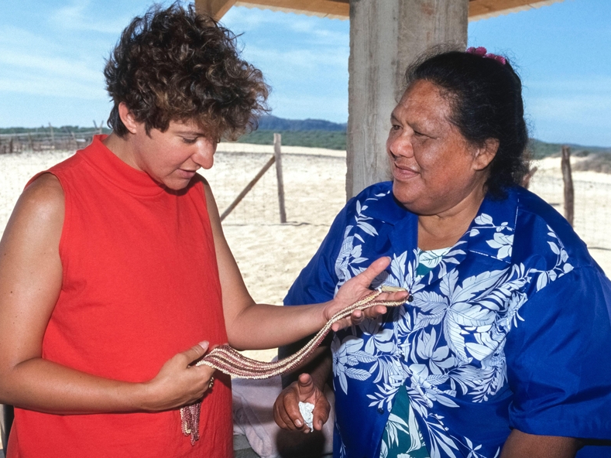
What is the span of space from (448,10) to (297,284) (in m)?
1.59

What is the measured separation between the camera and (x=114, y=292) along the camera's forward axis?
1.72m

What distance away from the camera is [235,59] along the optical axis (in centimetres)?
181

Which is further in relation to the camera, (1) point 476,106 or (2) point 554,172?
(2) point 554,172

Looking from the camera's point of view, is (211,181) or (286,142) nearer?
(211,181)

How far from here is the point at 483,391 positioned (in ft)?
6.52

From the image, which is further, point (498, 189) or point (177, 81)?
point (498, 189)

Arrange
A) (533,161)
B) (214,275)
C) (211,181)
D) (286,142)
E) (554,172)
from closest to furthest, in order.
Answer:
(214,275)
(533,161)
(211,181)
(554,172)
(286,142)

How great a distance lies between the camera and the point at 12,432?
1828mm

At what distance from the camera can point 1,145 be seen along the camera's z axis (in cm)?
2918

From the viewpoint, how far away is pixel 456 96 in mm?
2143

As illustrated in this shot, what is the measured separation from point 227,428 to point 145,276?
2.04 ft

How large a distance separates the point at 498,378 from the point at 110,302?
127 centimetres

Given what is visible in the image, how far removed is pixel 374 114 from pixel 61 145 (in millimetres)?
30756

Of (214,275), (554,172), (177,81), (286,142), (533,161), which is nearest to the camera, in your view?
(177,81)

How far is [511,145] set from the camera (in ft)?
7.42

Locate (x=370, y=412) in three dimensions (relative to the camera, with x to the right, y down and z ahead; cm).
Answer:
(24, 67, 215)

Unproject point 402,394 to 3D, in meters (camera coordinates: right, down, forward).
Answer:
(0.34, 0.59, 2.12)

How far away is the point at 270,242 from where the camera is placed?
11.3 m

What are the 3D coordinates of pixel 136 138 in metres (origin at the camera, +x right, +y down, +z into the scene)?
(-0.51, -0.27, 1.78)

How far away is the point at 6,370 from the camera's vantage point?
5.17ft

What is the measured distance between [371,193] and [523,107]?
69 cm

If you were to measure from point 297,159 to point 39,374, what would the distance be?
26776mm
